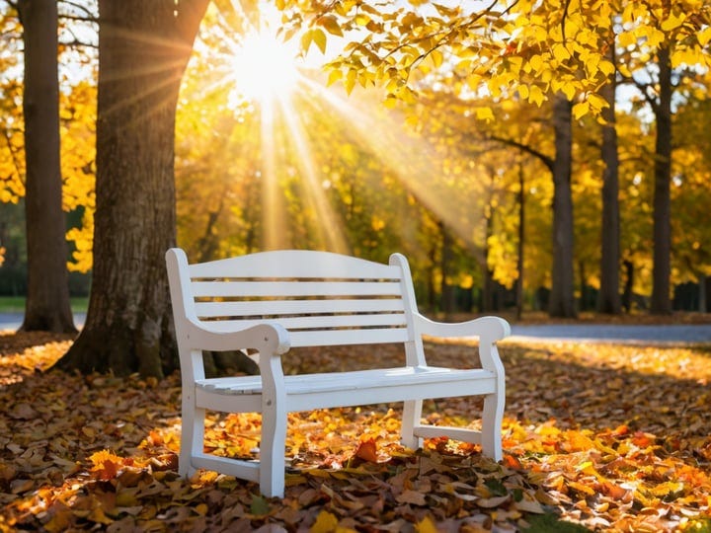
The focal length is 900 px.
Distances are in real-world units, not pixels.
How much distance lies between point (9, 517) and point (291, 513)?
1163 millimetres

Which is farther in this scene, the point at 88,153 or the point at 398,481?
the point at 88,153

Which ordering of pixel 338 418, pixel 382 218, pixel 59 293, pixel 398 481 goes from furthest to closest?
pixel 382 218 → pixel 59 293 → pixel 338 418 → pixel 398 481

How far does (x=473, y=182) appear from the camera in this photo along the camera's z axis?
97.8ft

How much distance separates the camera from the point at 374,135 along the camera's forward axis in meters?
23.8

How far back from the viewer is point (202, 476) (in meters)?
4.26

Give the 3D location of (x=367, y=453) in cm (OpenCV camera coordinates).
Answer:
(6, 92, 439)

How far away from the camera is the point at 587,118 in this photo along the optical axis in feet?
73.3

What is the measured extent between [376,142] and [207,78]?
779cm

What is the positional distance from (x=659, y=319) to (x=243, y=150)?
12.3 m

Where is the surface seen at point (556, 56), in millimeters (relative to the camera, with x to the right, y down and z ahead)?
(1166, -1217, 5195)

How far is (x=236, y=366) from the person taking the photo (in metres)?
8.52

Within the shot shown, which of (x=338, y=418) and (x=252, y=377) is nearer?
(x=252, y=377)

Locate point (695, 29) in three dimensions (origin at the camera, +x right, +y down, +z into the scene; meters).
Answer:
(2.00, -1.40, 5.27)

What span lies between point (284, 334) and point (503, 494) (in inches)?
46.8

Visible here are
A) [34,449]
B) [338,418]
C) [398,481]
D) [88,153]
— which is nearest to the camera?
[398,481]

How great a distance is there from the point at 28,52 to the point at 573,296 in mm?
15406

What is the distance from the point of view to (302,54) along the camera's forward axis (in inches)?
181

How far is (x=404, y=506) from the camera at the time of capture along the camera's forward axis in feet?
11.7

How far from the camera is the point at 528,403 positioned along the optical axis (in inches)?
314

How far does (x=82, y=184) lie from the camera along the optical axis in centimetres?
1755

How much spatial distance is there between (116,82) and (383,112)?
45.4 feet
